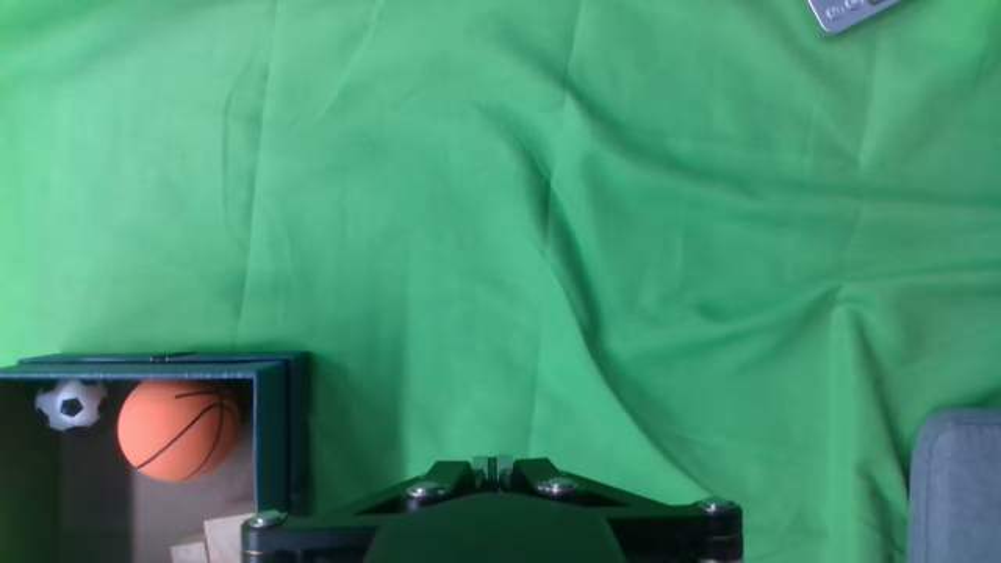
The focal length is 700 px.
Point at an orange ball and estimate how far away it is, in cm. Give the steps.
Location: (179, 429)
Opposite edges: (179, 382), (179, 482)
Size in the image = 482 − 382 = 100 px
True size ≈ 5.0 cm
Distance from the camera = focal length × true size / size in the image = 700 × 5.0 / 100 = 35.0 cm
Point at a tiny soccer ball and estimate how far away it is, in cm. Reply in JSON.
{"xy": [69, 405], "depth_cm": 37.8}
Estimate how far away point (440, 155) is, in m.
0.426
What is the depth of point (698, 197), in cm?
42.5
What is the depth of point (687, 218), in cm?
42.5
